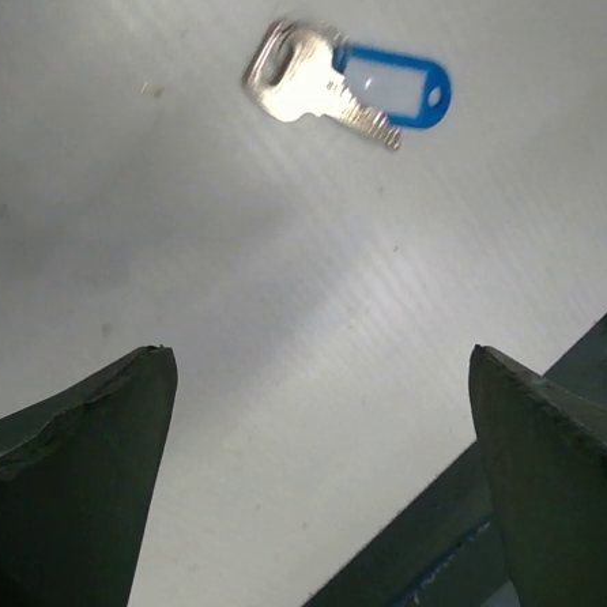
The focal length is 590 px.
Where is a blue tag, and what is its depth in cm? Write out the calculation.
Position in the image: (399, 82)
Endpoints: (385, 112), (397, 53)
Apparent span = √((397 - 385)² + (112 - 53)²) = 60 px
True span ≈ 1.8 cm
Depth = focal length · true span / apparent span = 590 · 1.8 / 60 = 17.7 cm
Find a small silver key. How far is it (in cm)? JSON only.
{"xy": [302, 90], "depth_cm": 17.4}
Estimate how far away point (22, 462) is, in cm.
7.6
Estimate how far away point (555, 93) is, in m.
0.220
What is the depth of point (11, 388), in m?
0.171
